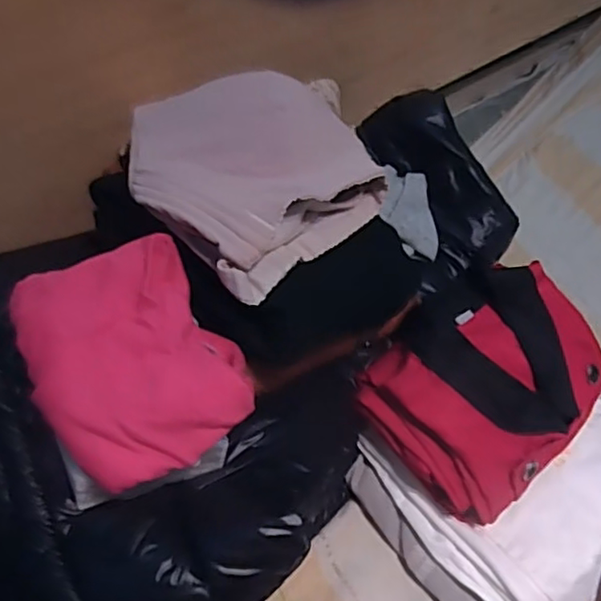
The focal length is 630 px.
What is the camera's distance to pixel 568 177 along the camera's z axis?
0.845m

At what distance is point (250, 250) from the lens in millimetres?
379

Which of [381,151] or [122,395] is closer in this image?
[122,395]

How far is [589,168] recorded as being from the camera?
84.9 cm

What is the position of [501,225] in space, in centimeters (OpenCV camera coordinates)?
(19.2, -7.2, 60.1)

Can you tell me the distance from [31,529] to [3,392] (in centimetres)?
9.5

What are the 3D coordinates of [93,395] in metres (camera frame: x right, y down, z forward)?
(-0.111, 0.051, 0.337)

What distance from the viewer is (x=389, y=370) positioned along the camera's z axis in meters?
0.491

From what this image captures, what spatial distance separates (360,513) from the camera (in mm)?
535

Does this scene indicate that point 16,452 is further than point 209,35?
No

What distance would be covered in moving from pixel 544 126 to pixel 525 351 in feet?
1.656

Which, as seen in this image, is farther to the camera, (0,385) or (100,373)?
(0,385)

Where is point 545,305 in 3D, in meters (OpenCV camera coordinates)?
(0.208, 0.004, 0.532)

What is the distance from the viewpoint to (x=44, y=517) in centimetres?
37.3

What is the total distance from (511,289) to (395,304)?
0.106 metres

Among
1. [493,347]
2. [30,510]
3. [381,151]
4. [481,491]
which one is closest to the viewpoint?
[30,510]

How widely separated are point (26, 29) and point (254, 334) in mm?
265

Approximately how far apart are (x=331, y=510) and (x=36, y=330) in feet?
0.947

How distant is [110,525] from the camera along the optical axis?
363 millimetres

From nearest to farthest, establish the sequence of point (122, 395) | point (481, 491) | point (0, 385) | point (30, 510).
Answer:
point (122, 395) → point (30, 510) → point (0, 385) → point (481, 491)

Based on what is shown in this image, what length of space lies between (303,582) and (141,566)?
186 mm

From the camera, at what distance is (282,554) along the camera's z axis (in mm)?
357

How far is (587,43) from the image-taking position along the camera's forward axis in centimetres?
101.0
